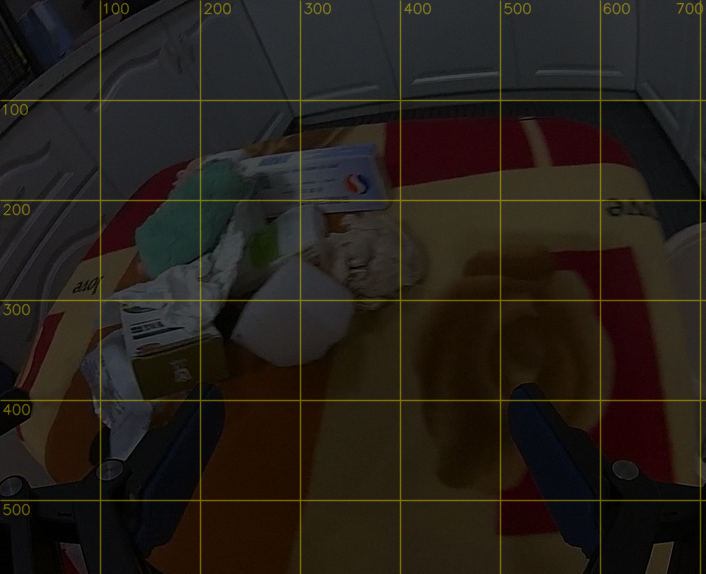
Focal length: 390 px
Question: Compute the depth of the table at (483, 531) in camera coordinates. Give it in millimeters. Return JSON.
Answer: {"estimate_mm": 139}

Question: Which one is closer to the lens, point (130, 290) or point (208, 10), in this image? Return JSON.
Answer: {"estimate": "point (130, 290)"}

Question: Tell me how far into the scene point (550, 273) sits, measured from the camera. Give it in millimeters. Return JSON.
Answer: {"estimate_mm": 207}

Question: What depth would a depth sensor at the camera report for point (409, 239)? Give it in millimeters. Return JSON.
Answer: {"estimate_mm": 227}

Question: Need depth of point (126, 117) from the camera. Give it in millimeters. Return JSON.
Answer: {"estimate_mm": 775}

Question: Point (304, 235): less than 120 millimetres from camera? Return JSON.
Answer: {"estimate": false}

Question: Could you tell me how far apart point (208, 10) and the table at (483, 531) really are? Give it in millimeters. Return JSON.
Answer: {"estimate_mm": 1414}

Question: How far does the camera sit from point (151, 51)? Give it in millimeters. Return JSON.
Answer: {"estimate_mm": 808}

